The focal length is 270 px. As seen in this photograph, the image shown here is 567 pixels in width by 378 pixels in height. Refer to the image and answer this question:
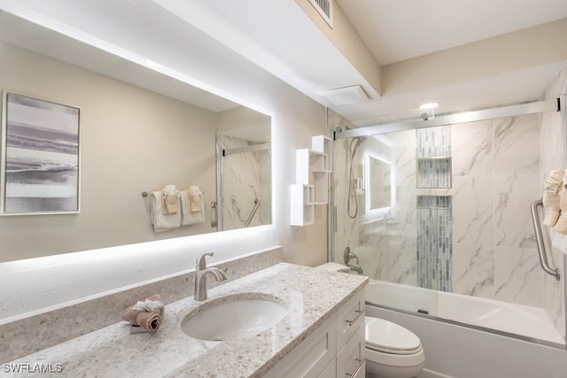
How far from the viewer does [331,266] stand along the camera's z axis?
2.25m

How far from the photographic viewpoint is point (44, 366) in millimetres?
708

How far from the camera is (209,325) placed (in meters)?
1.13

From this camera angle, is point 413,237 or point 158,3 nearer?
point 158,3

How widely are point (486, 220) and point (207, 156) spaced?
2687mm

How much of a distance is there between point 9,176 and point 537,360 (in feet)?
9.41

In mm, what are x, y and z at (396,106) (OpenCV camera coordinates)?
(1082, -789, 2557)

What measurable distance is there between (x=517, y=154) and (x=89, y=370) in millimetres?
3307

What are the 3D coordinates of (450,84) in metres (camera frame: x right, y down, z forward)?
(1.27, -0.79, 2.03)

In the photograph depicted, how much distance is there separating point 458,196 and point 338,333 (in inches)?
87.0

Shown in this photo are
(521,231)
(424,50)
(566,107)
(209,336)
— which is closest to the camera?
(209,336)

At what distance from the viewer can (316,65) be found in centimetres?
170

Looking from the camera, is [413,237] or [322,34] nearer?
[322,34]

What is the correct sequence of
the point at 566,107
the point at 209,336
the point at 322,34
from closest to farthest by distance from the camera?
the point at 209,336 < the point at 322,34 < the point at 566,107

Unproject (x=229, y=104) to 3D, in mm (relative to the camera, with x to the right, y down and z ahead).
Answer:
(-303, -481, 1508)

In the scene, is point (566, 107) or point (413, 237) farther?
point (413, 237)

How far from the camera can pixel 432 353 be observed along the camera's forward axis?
2.05 meters

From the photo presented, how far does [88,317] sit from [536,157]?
3360mm

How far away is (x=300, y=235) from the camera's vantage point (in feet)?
6.86

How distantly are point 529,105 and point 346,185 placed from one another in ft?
4.59

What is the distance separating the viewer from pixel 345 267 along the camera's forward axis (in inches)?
89.7

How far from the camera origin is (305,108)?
7.16 ft

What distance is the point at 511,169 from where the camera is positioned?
249 centimetres
